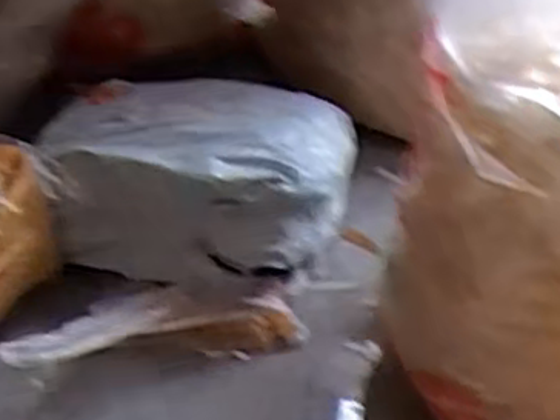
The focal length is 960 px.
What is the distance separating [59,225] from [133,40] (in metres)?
0.406

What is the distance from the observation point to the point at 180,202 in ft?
3.520

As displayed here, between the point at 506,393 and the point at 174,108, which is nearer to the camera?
the point at 506,393

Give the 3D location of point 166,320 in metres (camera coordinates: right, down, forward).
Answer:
(-0.120, 0.119, 1.033)

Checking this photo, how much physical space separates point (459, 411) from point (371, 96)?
18.47 inches

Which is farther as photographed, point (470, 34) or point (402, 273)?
point (402, 273)

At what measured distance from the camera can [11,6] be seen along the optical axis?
1.124 meters

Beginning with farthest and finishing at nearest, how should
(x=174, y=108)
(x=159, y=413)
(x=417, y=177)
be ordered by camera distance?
(x=174, y=108)
(x=159, y=413)
(x=417, y=177)

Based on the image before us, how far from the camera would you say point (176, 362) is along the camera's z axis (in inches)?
41.97

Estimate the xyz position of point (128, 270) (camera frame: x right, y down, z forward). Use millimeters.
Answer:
(-174, 70, 1121)

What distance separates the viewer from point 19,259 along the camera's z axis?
1.051 m

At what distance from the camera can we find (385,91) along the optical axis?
4.034 ft

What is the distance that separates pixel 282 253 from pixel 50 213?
0.887 feet

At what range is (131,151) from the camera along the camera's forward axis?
1083 mm

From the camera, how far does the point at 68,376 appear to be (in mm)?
1052

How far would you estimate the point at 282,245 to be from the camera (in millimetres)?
1065

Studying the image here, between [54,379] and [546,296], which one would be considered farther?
[54,379]

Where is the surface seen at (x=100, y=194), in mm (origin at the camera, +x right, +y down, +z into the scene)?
(-205, -17, 1115)

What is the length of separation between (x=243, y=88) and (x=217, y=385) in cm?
39.1

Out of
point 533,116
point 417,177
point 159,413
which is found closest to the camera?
point 533,116

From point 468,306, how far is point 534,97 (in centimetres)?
19.4

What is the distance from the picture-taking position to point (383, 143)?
128.7cm

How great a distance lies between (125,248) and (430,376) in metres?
0.395
